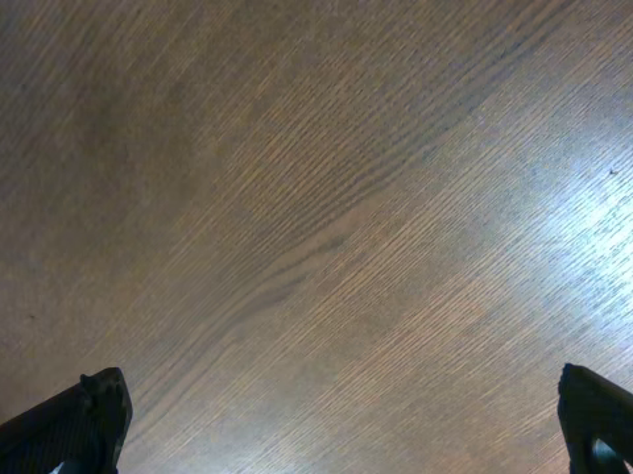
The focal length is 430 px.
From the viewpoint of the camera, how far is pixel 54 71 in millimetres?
252

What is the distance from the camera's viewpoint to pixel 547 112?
0.23m

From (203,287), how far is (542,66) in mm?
238

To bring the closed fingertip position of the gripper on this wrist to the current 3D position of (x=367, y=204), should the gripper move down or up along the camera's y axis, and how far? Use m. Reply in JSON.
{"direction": "up", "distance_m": 0.054}

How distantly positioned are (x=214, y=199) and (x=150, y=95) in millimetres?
69

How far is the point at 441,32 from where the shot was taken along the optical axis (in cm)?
22.4

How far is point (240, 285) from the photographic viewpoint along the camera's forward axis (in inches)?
10.91

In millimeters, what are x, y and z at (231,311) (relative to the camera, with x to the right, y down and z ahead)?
(-55, 49, 283)

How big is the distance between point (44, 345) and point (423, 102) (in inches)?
11.85

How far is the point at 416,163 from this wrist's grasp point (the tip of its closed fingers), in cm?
17.7

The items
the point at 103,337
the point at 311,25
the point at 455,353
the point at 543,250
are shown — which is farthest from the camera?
the point at 103,337

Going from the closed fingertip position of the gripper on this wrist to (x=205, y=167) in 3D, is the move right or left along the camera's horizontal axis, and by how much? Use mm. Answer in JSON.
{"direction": "left", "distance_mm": 70}

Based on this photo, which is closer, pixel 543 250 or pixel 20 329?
pixel 543 250

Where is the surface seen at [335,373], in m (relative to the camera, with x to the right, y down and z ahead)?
(0.013, 0.092, 0.288)

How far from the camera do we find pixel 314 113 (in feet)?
0.80

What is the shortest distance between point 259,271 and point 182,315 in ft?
0.20

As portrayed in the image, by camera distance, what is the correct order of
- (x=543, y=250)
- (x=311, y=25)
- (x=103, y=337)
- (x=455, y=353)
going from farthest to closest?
(x=103, y=337) > (x=455, y=353) > (x=543, y=250) > (x=311, y=25)

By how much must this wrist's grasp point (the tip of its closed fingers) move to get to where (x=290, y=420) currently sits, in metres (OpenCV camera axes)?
(-0.022, 0.095, 0.207)

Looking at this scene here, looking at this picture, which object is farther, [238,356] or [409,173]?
[238,356]

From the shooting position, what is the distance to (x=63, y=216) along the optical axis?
27.7cm

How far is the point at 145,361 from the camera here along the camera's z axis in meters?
0.30

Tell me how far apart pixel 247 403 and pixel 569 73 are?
28.7cm

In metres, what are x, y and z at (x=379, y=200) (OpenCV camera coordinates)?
(0.037, -0.022, 0.253)

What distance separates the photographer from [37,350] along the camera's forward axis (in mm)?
308

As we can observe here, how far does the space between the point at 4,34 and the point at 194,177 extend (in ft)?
0.43

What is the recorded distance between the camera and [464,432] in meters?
0.29

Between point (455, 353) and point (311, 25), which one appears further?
point (455, 353)
